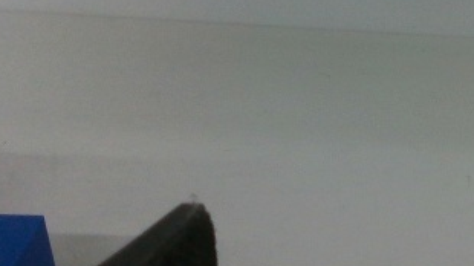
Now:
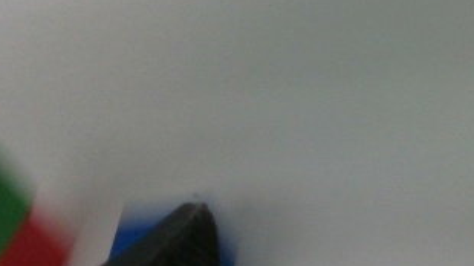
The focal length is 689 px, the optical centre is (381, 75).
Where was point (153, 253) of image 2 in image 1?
on the gripper
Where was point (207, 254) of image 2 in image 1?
on the gripper
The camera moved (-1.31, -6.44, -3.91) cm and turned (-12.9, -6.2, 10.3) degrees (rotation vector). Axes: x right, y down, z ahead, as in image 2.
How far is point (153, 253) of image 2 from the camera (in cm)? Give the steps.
Same point in image 1: it moves with the camera, so can't triangulate
Estimated depth ≈ 9.6 cm
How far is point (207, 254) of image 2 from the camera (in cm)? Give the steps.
Same point in image 1: it moves with the camera, so can't triangulate
Estimated depth ≈ 11.1 cm
